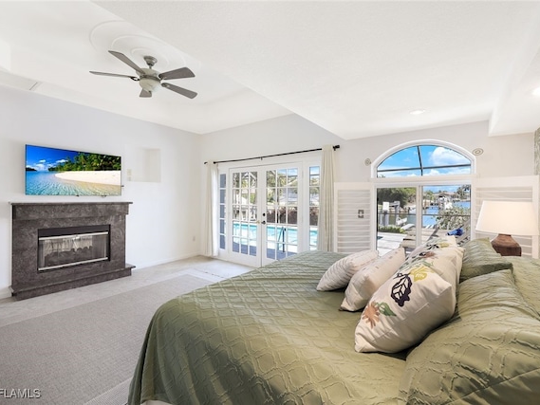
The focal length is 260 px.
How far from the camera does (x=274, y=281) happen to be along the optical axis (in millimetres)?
1877

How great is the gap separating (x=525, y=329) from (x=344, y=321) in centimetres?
77

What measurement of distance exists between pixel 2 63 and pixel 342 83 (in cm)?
357

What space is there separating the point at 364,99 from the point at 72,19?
2.86 meters

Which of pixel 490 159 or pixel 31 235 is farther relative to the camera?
pixel 31 235

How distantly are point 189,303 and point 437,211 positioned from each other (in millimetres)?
3422

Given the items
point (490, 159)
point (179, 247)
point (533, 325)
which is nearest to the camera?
point (533, 325)

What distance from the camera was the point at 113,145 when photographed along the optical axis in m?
4.58

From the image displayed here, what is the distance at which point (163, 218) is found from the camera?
5378 millimetres

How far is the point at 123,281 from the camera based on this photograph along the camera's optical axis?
426 cm

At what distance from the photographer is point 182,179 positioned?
5.70m

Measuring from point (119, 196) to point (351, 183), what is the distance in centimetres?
394

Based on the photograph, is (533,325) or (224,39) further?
(224,39)

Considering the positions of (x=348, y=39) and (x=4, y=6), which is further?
(x=4, y=6)

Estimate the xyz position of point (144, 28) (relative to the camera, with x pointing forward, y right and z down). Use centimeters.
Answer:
(151, -71, -99)

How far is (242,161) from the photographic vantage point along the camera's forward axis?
5297 mm

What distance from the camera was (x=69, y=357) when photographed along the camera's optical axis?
2206mm

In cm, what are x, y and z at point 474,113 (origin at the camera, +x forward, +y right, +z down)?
(280, 225, -98)

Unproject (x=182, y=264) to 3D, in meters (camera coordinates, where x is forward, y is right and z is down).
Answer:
(5.27, -1.73, 1.23)

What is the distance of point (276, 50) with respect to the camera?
67.4 inches

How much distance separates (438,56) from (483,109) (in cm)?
148

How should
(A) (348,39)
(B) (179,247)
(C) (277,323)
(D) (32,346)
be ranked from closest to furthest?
1. (C) (277,323)
2. (A) (348,39)
3. (D) (32,346)
4. (B) (179,247)

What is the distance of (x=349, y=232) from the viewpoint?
3.94 meters
